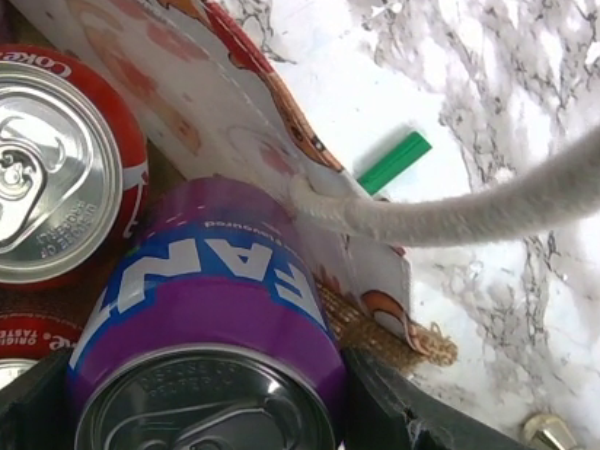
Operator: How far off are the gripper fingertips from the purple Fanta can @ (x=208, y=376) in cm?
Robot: About 3.9 centimetres.
